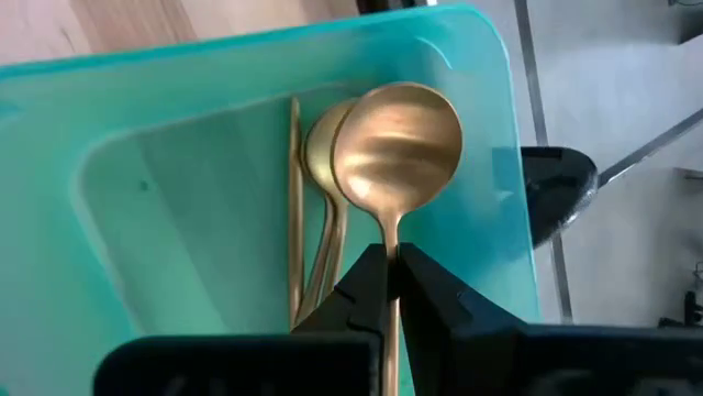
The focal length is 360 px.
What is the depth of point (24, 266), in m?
0.105
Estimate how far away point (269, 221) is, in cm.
14.0
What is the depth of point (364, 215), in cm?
15.6
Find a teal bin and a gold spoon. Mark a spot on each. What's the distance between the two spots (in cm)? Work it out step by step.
Teal bin: at (145, 131), depth ≈ 11.7 cm
Gold spoon: at (397, 153), depth ≈ 10.3 cm
Difference in the image plane ≈ 8.2 cm
Depth difference = 11.7 - 10.3 = 1.4 cm
Total distance = √(difference in the image plane² + depth difference²) = √(8.2² + 1.4²) = 8.3 cm
